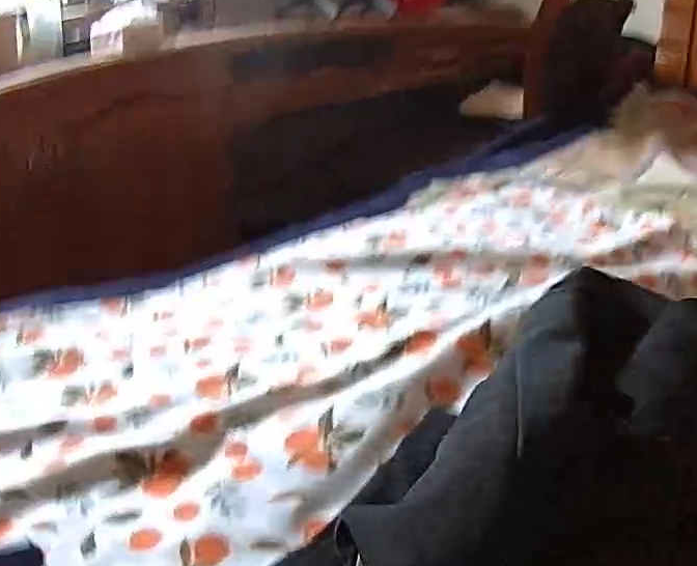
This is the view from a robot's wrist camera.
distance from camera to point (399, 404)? Depth: 16.0 in.
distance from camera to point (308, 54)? Depth: 52.0 in.
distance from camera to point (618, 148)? Depth: 43.1 in.
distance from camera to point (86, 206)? Depth: 41.1 in.
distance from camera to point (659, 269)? Depth: 21.9 in.
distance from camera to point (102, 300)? Depth: 24.1 in.
